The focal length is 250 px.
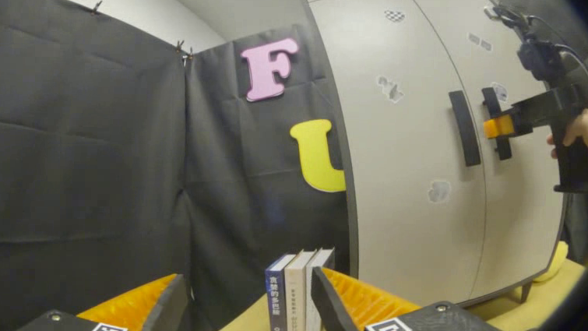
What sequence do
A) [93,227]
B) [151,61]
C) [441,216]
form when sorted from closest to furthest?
[441,216], [93,227], [151,61]

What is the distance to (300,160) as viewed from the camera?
1042mm

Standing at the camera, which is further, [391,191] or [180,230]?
[180,230]

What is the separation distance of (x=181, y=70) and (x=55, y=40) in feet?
2.50

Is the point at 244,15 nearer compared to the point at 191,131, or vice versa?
the point at 191,131

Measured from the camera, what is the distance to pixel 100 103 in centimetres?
66.2

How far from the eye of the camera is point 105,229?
2.038ft

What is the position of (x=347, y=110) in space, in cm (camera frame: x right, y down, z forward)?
(11.4, -12.5, 49.7)

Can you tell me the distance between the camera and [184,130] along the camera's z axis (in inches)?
43.89

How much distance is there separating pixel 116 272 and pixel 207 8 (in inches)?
101.62

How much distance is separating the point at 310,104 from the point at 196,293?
1198 millimetres

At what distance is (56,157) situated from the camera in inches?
19.20

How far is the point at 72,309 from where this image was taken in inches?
15.90

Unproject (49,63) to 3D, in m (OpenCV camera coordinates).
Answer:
(-0.773, -0.380, 0.442)

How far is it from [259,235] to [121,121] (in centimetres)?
79.2

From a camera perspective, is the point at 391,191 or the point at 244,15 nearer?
the point at 391,191

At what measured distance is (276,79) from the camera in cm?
110.9

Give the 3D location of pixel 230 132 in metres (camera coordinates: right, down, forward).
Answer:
(-0.293, -0.176, 1.112)

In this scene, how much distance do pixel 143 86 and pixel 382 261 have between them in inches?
44.25

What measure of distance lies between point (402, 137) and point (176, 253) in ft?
3.12

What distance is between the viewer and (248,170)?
1.08 metres

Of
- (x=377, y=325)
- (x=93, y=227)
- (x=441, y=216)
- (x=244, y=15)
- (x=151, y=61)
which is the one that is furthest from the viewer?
(x=244, y=15)

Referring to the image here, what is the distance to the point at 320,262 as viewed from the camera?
621 mm
